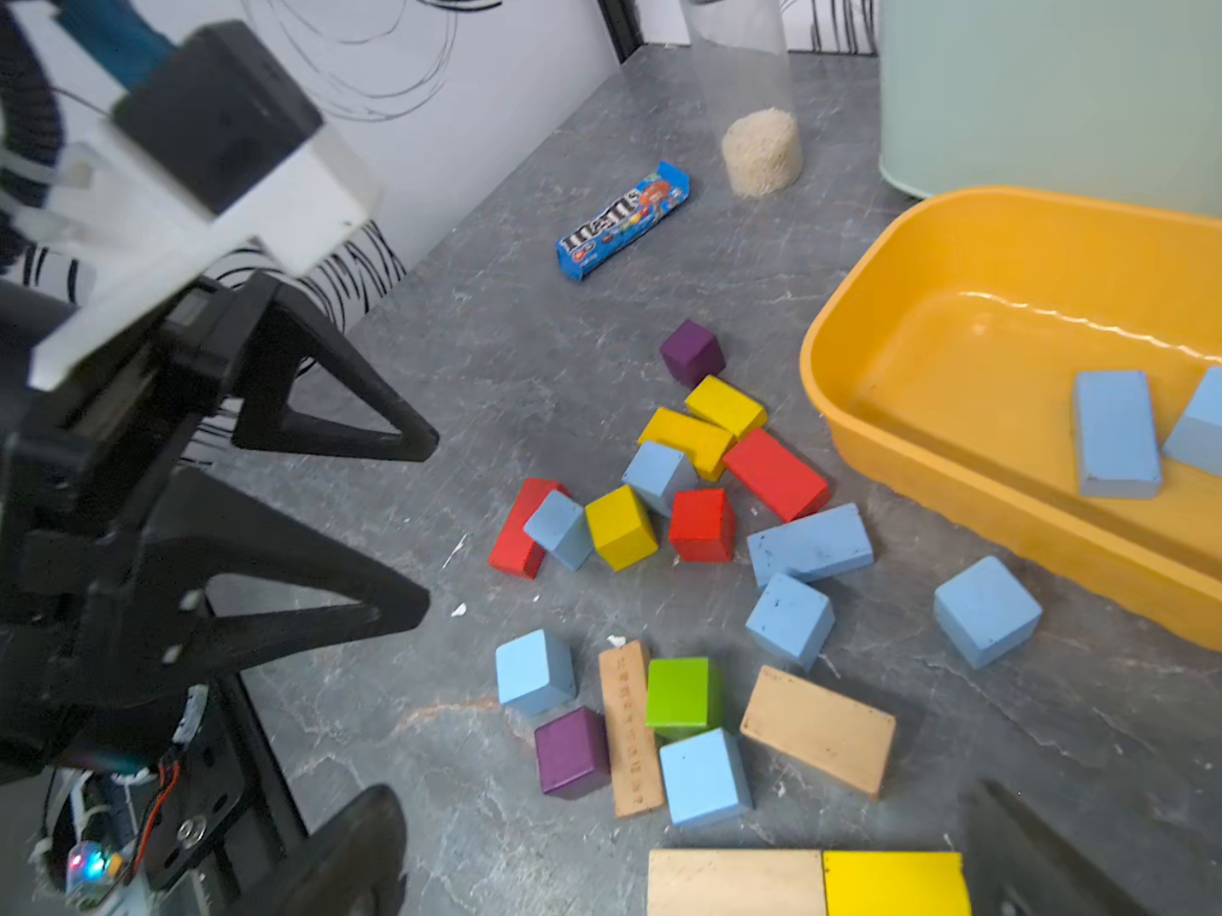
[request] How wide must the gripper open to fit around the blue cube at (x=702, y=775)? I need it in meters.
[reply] Looks like 0.035 meters.
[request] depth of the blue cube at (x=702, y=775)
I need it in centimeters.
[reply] Around 24.6 centimeters.
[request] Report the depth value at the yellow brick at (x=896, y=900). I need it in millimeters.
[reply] I'd say 216 millimeters.
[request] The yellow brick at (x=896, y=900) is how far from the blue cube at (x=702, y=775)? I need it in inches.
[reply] Around 3.3 inches, point to point.
